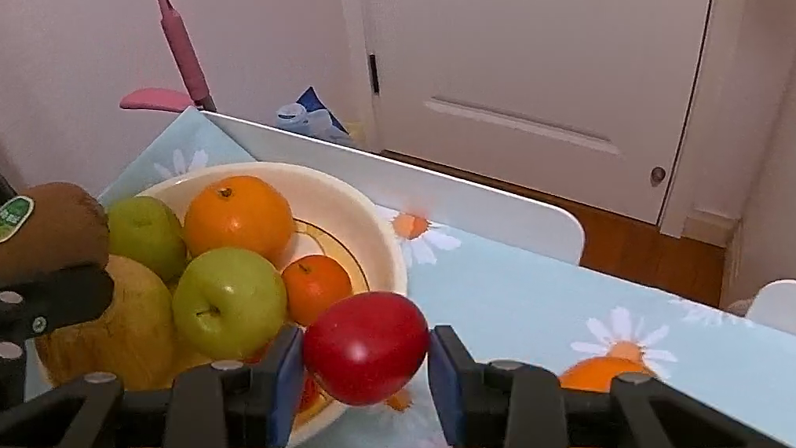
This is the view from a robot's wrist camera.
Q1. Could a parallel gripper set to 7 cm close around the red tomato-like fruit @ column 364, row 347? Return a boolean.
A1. true

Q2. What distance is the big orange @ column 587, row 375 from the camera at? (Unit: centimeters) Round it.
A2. Estimated at 23 cm.

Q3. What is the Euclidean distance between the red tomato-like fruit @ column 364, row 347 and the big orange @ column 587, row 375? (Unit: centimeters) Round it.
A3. 14 cm or so.

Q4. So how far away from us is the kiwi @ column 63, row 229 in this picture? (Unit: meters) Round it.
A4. 0.17 m.

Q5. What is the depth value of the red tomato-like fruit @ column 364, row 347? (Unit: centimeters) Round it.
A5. I'd say 13 cm.

